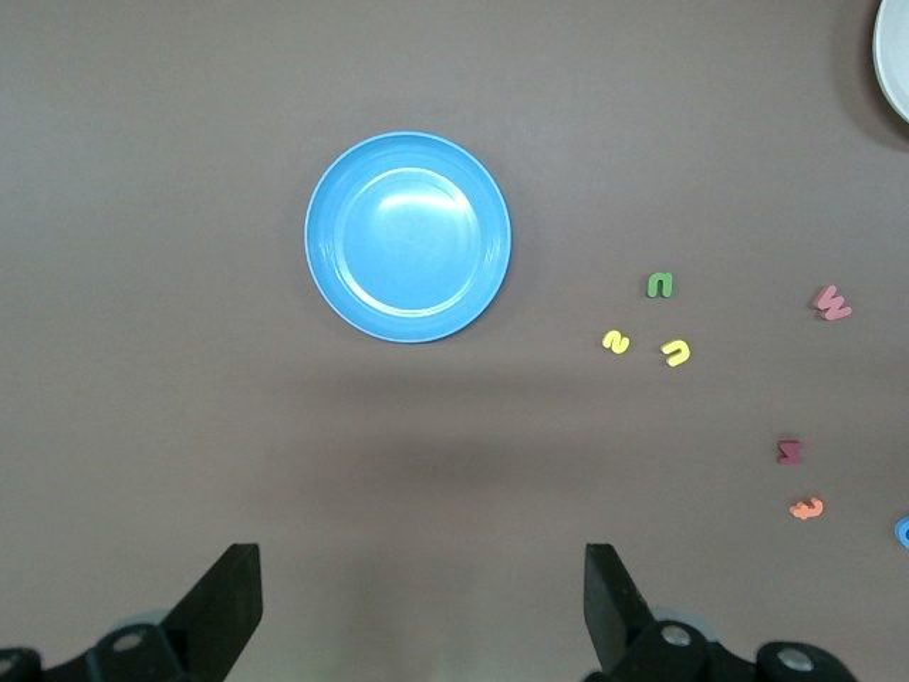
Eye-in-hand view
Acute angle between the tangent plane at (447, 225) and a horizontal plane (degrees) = 2 degrees
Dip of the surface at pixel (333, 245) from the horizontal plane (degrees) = 24 degrees
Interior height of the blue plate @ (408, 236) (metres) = 0.018 meters
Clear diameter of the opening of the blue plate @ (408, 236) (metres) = 0.185 meters
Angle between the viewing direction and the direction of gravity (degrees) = 10 degrees
